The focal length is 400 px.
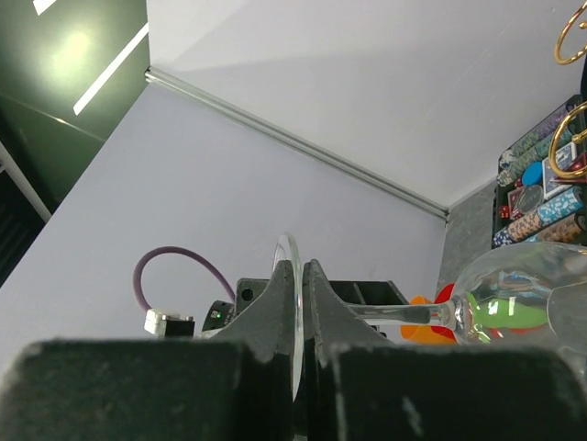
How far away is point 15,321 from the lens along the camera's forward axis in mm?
821

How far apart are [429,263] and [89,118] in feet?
5.564

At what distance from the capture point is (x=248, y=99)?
109.0 cm

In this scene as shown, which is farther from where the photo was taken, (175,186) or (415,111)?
(175,186)

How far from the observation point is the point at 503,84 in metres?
0.776

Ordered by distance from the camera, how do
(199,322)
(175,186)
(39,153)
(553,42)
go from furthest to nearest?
1. (39,153)
2. (175,186)
3. (199,322)
4. (553,42)

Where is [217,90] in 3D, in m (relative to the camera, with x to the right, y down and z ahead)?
(-0.209, -0.360, 1.105)

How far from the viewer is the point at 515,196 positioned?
0.762 meters

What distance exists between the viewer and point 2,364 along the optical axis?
789mm

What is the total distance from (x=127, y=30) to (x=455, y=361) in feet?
6.352

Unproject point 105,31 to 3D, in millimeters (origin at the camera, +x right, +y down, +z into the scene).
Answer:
(-774, -776, 1642)

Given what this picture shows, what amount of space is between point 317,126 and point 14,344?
85.4 cm

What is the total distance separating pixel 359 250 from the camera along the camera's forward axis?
1086mm

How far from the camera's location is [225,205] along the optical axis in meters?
1.034

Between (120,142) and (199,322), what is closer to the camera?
(199,322)

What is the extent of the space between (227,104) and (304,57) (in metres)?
0.316

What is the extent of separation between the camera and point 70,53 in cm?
170.2

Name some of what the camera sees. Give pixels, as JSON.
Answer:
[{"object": "bowl", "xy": [578, 313]}]
